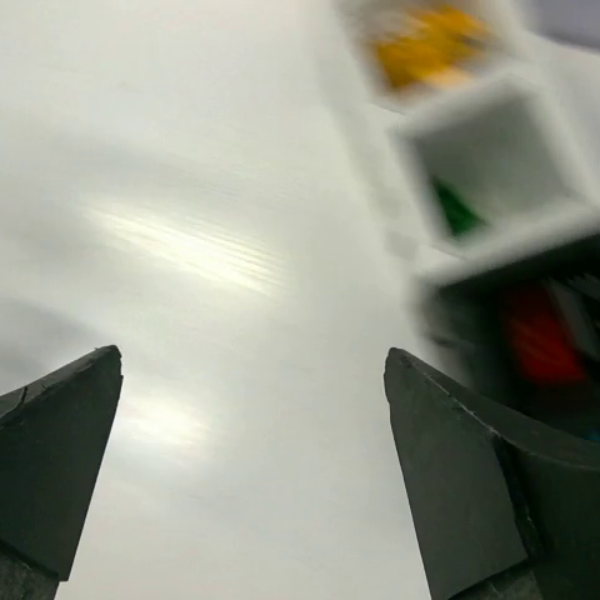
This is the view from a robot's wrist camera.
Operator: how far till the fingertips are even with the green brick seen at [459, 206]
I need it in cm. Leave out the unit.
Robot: 19.5
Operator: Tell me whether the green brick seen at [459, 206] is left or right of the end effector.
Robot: right
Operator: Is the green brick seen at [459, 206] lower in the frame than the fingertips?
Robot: no
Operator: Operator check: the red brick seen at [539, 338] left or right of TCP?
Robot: right
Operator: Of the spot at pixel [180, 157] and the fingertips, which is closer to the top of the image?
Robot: the spot at pixel [180, 157]
